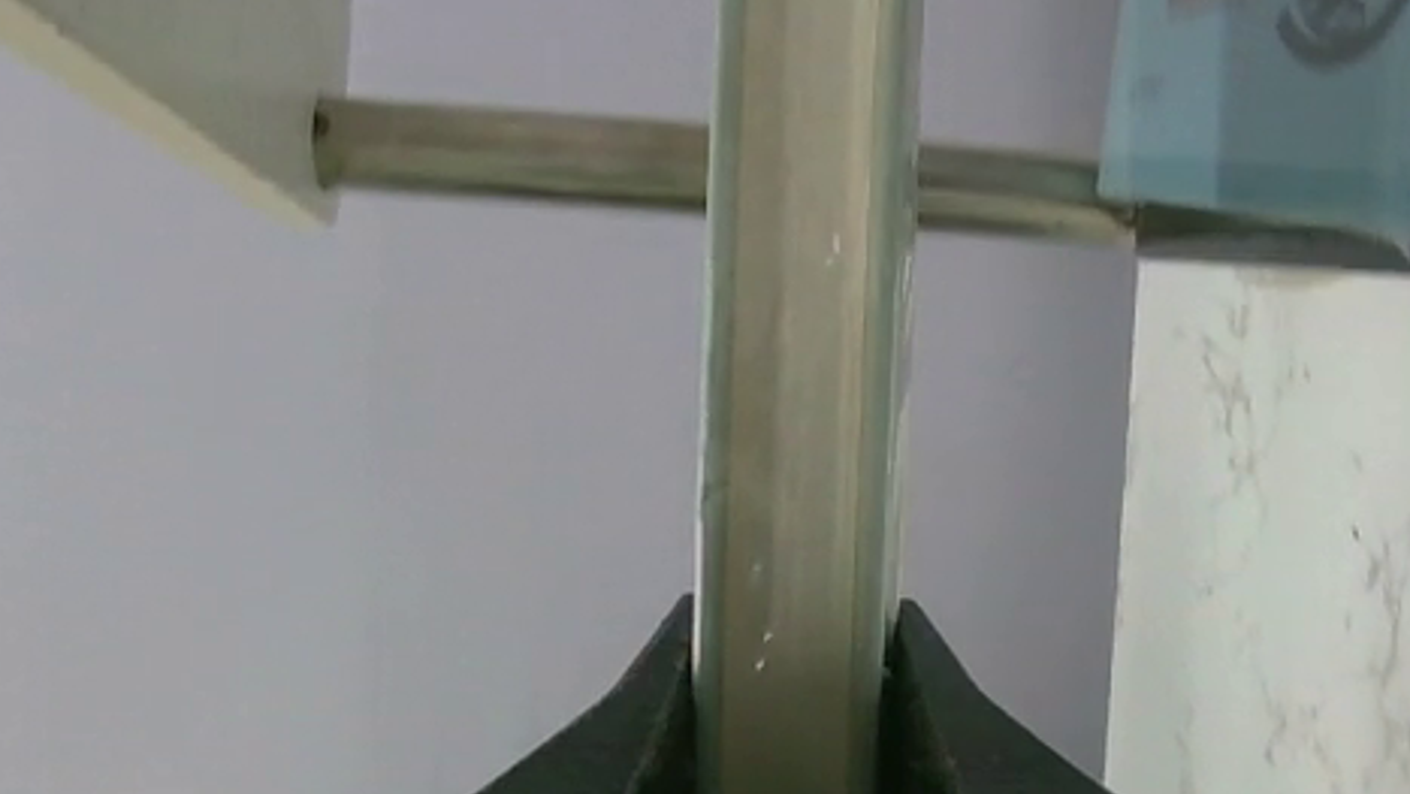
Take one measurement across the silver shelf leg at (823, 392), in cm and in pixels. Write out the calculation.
Actual size ≈ 1.8 cm
Edges: (704, 388), (900, 396)
Apparent size = √((900 - 704)² + (396 - 388)²) = 196 px
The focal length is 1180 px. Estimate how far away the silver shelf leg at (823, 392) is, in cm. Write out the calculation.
Depth = focal length · actual size / apparent size = 1180 · 1.8 / 196 = 10.8 cm
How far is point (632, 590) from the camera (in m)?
0.66
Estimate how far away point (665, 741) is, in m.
0.10
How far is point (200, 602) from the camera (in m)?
0.63
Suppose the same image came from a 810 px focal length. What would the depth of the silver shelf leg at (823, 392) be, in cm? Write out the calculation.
Depth = focal length · actual size / apparent size = 810 · 1.8 / 196 = 7.4 cm
